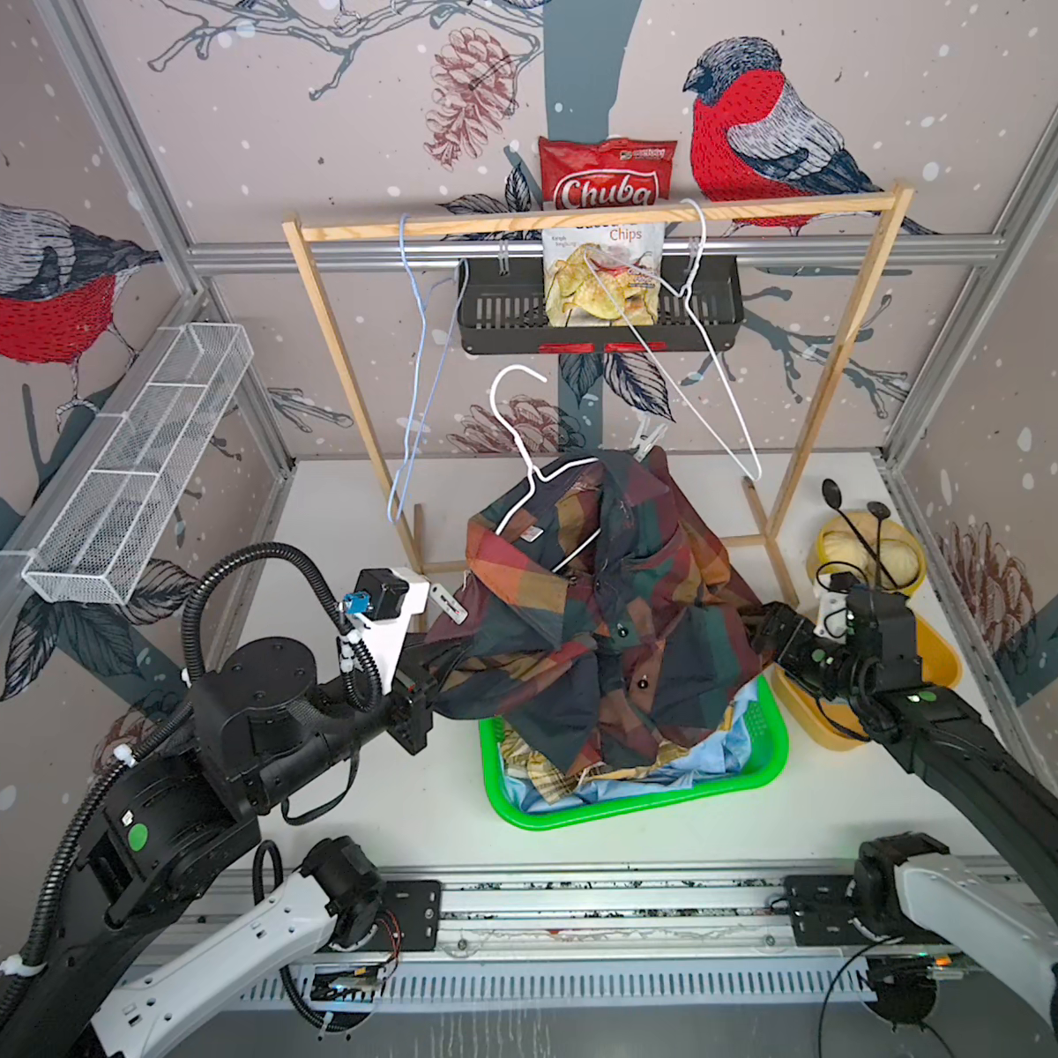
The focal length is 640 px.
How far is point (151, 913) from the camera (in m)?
0.391
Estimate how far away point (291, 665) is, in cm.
41.7
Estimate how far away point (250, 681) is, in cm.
40.4
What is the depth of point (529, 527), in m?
0.635
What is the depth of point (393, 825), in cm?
81.9
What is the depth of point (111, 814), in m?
0.407
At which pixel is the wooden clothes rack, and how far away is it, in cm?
(403, 524), 96.3 cm
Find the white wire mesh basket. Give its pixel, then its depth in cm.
(116, 493), 76.4 cm
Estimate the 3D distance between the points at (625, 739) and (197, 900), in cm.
43.5
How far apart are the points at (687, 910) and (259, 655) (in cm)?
62.1
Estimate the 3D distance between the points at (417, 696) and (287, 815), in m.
0.141
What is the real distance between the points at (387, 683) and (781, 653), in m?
0.469
